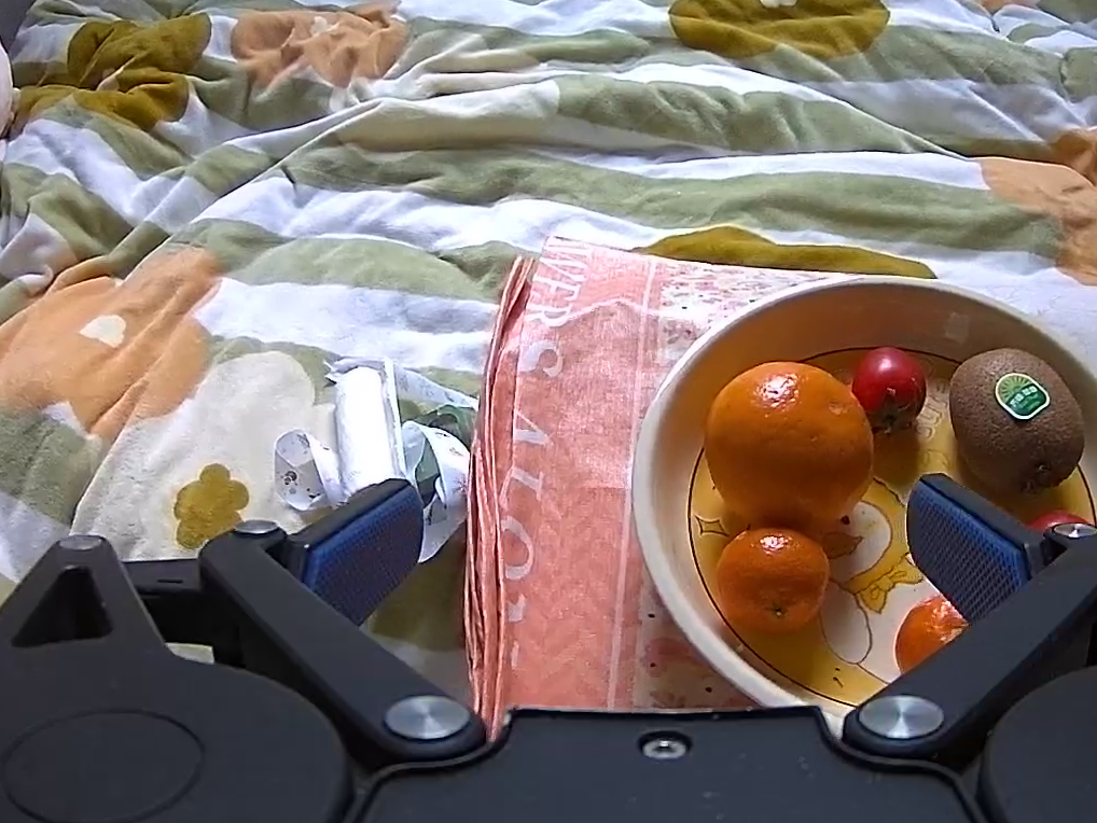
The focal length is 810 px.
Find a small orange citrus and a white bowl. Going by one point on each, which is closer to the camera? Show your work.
Small orange citrus: at (769, 581), depth: about 24.1 cm
White bowl: at (852, 312), depth: about 34.0 cm
Compare the depths: 24.1 < 34.0
Closer: small orange citrus
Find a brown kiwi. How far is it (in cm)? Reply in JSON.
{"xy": [1014, 410], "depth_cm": 27.7}
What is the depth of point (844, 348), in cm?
34.2
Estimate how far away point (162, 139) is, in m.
0.781
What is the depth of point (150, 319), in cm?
62.9
